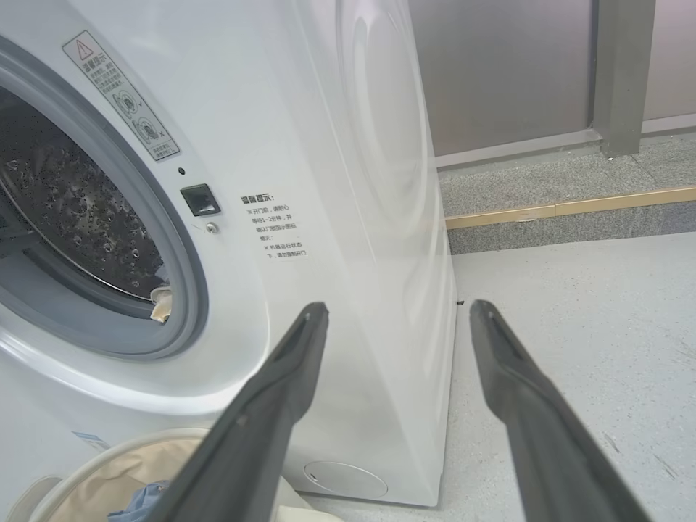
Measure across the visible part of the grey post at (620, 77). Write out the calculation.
Actual span ~ 12.6 cm
Endpoints: (595, 77), (647, 79)
Span in the image = sqrt((647 - 595)**2 + (79 - 77)**2) = 52 px
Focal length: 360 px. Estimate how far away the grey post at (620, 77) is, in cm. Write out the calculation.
Depth = focal length * actual span / span in the image = 360 * 12.6 / 52 = 87.2 cm
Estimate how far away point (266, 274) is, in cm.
26.4
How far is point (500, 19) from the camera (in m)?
0.94
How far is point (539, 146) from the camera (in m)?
1.07
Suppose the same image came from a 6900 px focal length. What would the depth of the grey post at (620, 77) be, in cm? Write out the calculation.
Depth = focal length * actual span / span in the image = 6900 * 12.6 / 52 = 1671.9 cm
